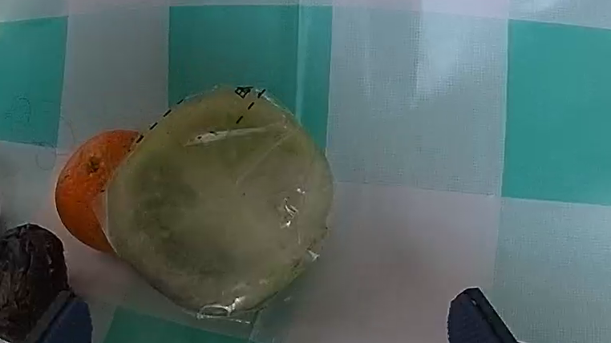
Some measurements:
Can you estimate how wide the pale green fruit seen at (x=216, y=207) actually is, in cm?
Probably around 5.6 centimetres.
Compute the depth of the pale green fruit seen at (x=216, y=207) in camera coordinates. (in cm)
It's about 12.5 centimetres away.
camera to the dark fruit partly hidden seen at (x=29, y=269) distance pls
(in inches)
Estimated at 5.4 inches.
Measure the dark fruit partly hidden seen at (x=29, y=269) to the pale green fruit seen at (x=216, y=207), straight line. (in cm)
Roughly 6.5 centimetres in a straight line.
